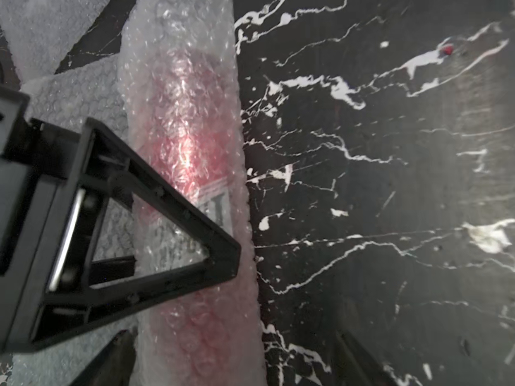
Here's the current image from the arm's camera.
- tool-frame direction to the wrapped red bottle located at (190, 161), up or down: Up.
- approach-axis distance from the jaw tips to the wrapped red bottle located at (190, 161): 6 centimeters.
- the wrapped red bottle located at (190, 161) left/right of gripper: Left.
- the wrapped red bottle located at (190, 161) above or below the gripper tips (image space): Above.
